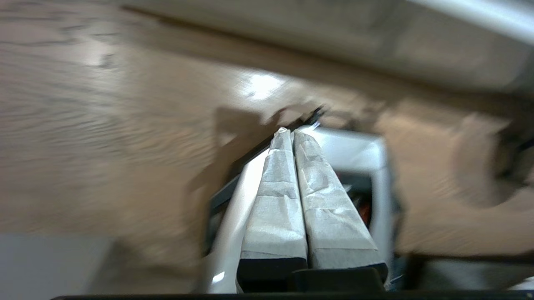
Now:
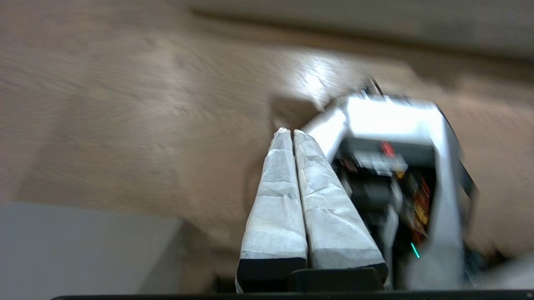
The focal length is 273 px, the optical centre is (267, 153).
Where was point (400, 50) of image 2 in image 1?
[346, 67]
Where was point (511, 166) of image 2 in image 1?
[433, 179]
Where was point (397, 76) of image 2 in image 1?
[342, 93]
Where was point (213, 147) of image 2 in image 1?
[148, 160]
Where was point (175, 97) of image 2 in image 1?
[101, 102]
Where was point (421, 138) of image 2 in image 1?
[362, 166]
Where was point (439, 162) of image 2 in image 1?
[377, 187]
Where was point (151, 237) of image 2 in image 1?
[70, 266]
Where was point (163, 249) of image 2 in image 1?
[84, 281]
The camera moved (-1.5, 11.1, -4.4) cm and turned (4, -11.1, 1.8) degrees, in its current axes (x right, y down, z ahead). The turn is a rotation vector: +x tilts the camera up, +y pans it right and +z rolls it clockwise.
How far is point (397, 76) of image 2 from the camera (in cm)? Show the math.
In image 1: (342, 93)
Lens distortion: small
Without the rotation = (342, 93) rotated by (-4, 11.1, -1.8) degrees = (400, 106)
Disparity in y = 106 - 76 = 30 px
Pixels from centre = 106 - 153 = -47 px
Depth = (focal length * move down - pixels from centre * move ahead) / disparity = (273 * 11.1 - (-47) * (-4.4)) / 30 = (3030.3 - 206.8) / 30 = 2823.5 / 30 = 94.1 cm
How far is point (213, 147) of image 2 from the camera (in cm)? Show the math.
In image 1: (148, 160)
Lens distortion: small
Without the rotation = (148, 160) rotated by (-4, 11.1, -1.8) degrees = (207, 181)
Disparity in y = 181 - 147 = 34 px
Pixels from centre = 181 - 153 = 28 px
Depth = (focal length * move down - pixels from centre * move ahead) / disparity = (273 * 11.1 - 28 * (-4.4)) / 34 = (3030.3 - (-123.2)) / 34 = 3153.5 / 34 = 92.8 cm
